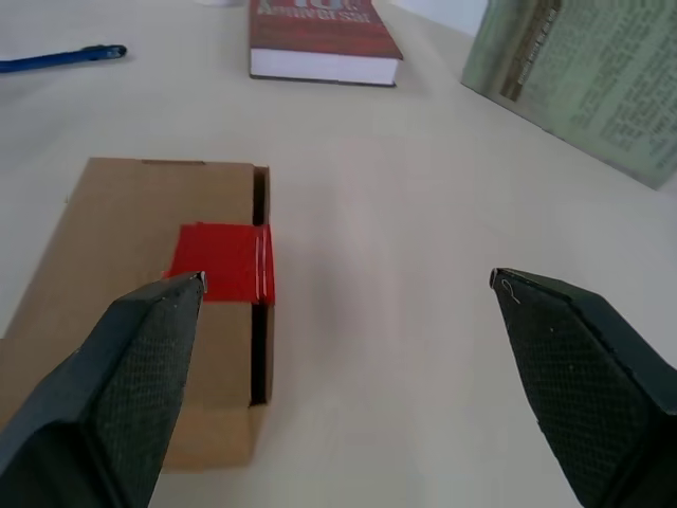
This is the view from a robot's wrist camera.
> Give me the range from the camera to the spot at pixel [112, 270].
Roughly 183mm.
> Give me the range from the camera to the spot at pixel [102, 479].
Roughly 58mm.
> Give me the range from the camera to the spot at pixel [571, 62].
Roughly 427mm.
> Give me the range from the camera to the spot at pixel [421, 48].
Roughly 592mm.
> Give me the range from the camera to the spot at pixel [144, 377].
Roughly 69mm.
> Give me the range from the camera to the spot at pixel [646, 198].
Roughly 408mm.
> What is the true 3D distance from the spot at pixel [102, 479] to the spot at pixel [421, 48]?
Roughly 646mm.
